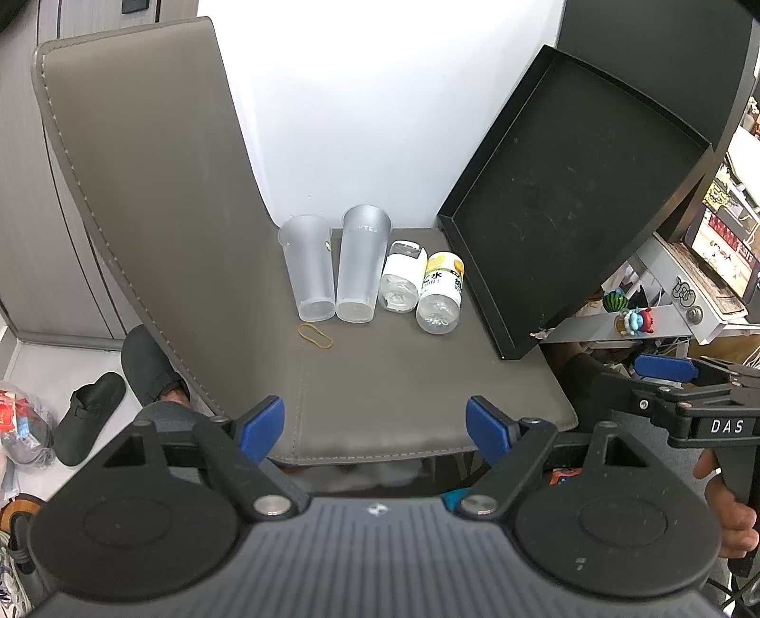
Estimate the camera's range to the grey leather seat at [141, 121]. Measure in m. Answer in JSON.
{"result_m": 0.170}
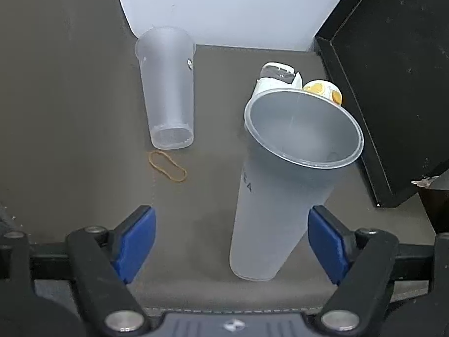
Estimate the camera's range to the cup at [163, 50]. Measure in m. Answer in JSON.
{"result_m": 0.465}
